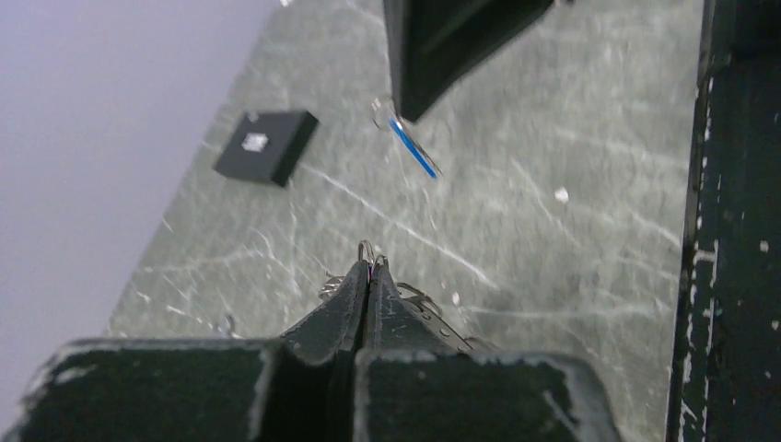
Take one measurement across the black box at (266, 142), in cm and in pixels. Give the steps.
Physical size ~ 10.1 cm
Edges: (247, 179), (282, 112)
Size in the image = sqrt((282 - 247)**2 + (179 - 112)**2) = 76 px
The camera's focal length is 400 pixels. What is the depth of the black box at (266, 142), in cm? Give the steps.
Distance from the camera = focal length * physical size / size in the image = 400 * 10.1 / 76 = 53.2 cm
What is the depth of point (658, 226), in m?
0.240
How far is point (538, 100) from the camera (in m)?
0.332
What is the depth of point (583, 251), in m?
0.258
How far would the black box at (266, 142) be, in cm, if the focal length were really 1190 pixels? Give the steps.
Distance from the camera = focal length * physical size / size in the image = 1190 * 10.1 / 76 = 158.1 cm
